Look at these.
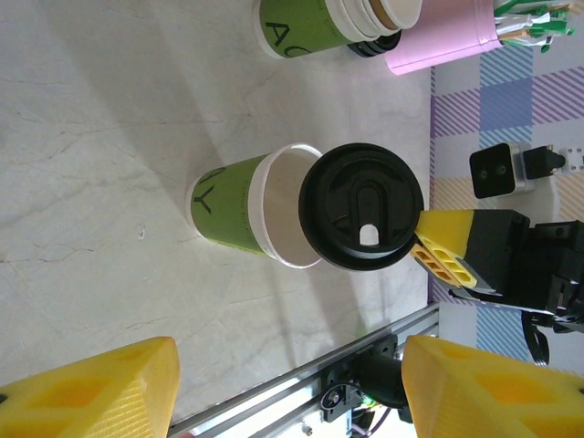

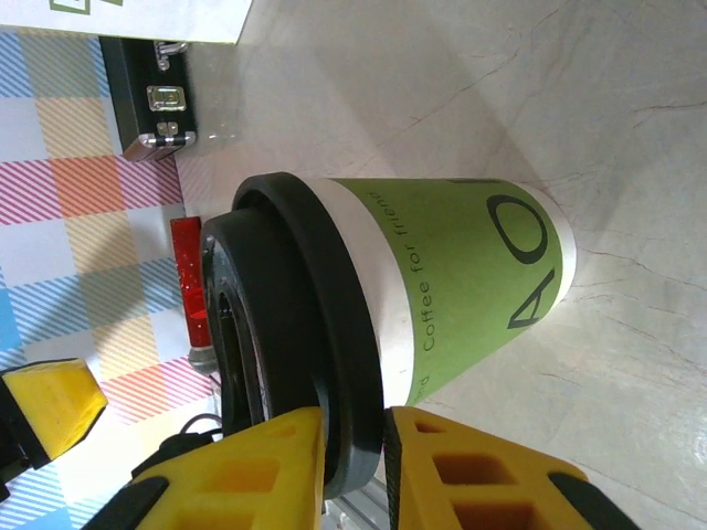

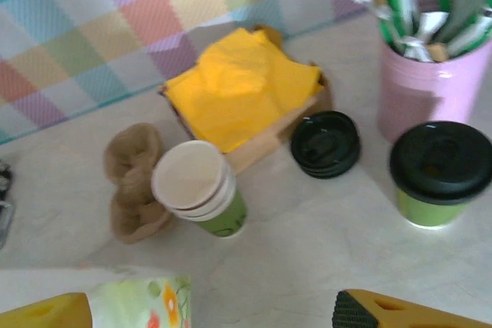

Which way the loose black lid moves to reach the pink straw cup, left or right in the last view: right.
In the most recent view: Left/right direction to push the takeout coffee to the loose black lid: left.
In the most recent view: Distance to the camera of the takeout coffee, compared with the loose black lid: closer.
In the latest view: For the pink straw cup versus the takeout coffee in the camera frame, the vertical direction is up.
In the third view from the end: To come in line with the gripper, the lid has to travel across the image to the left.
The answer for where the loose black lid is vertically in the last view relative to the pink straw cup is down.
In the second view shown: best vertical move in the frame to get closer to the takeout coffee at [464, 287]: up
